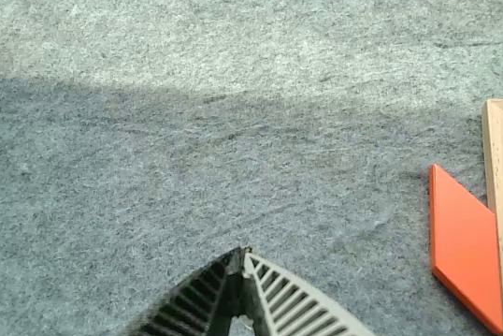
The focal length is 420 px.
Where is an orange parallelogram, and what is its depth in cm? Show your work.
Pixel: (463, 245)
Endpoints: (430, 252), (497, 246)
Span in pixels = √((497 - 430)² + (252 - 246)²) = 67 px
Real span ≈ 2.6 cm
Distance from the camera = focal length × real span / span in pixels = 420 × 2.6 / 67 = 16.3 cm
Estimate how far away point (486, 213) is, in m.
0.18
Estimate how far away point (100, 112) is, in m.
0.23
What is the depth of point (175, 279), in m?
0.19
